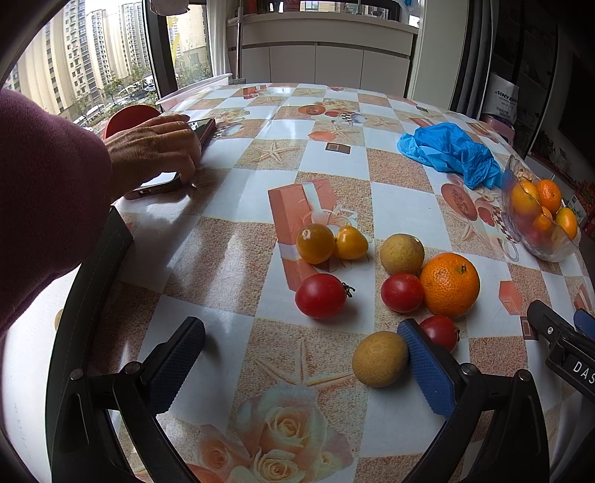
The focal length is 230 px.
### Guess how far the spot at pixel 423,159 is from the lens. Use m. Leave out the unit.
0.215

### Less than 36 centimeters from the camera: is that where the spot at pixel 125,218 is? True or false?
True.

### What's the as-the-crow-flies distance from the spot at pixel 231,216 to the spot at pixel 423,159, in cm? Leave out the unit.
20.9

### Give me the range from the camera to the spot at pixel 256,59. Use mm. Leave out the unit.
1060

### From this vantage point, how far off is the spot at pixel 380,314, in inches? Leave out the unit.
4.7

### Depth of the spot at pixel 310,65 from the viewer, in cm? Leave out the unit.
109.2

